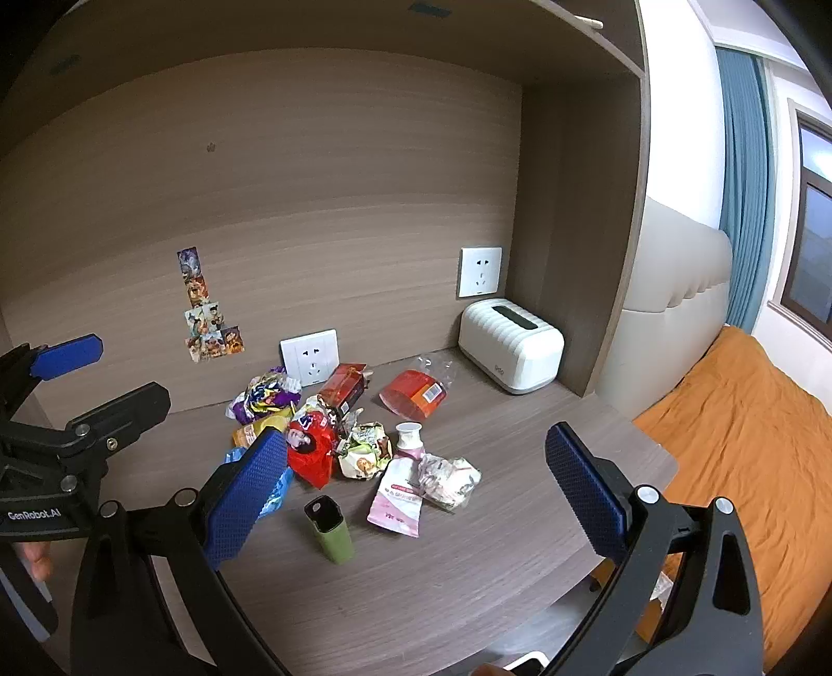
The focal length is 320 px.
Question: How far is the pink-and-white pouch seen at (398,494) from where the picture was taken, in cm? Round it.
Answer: The camera is 31 cm from the pink-and-white pouch seen at (398,494).

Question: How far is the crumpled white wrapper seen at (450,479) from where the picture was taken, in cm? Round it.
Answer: The camera is 30 cm from the crumpled white wrapper seen at (450,479).

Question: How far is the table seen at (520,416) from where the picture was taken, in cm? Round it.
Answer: The camera is 43 cm from the table seen at (520,416).

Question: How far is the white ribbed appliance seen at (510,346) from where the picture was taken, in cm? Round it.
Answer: The camera is 45 cm from the white ribbed appliance seen at (510,346).

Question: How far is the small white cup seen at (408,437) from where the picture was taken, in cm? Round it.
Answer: The camera is 35 cm from the small white cup seen at (408,437).

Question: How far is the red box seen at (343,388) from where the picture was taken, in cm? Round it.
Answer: The camera is 42 cm from the red box seen at (343,388).

